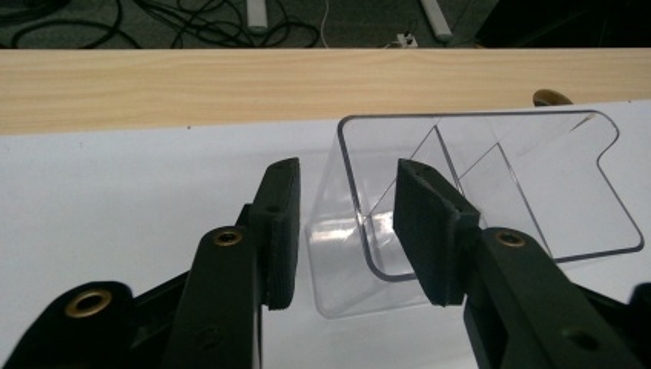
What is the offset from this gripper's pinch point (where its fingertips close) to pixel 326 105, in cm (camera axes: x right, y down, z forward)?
(-0.9, -7.0, 17.3)

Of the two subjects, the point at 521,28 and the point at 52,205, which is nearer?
the point at 52,205

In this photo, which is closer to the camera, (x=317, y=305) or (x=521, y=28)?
(x=317, y=305)

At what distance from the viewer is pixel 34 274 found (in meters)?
0.17

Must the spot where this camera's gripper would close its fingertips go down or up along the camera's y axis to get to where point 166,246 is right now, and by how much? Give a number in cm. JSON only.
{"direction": "down", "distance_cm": 3.4}

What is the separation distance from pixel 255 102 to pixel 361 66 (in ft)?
0.35

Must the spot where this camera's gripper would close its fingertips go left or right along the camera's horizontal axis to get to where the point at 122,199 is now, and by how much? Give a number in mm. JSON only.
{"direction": "left", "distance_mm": 132}

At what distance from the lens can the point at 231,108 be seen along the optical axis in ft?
0.88

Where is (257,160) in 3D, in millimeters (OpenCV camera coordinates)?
(-46, -16, 226)

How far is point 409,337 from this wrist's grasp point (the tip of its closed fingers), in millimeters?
120

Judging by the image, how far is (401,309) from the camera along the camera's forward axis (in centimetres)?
19.5

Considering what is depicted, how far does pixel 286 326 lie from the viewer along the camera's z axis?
0.18 m

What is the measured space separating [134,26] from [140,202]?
1.21 m

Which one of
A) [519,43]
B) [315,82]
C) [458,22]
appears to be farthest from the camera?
[458,22]

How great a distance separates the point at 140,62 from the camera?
274 millimetres

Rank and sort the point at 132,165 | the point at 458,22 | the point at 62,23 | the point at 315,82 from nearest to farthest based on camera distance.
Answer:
the point at 132,165
the point at 315,82
the point at 62,23
the point at 458,22

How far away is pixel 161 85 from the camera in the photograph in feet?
0.88

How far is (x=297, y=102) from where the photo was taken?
0.922 ft

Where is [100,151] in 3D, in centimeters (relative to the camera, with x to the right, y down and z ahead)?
(-14.3, -2.1, 21.0)

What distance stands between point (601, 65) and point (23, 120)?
21.94 inches

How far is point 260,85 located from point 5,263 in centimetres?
20.1

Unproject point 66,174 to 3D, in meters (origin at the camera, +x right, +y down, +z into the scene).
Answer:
(-0.157, -0.006, 0.200)

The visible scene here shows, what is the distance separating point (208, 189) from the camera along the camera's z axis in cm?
21.1

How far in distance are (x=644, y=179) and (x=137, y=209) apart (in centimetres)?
38.7

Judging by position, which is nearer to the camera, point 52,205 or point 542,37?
point 52,205

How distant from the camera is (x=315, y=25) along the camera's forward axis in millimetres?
1284

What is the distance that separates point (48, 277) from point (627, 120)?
1.507ft
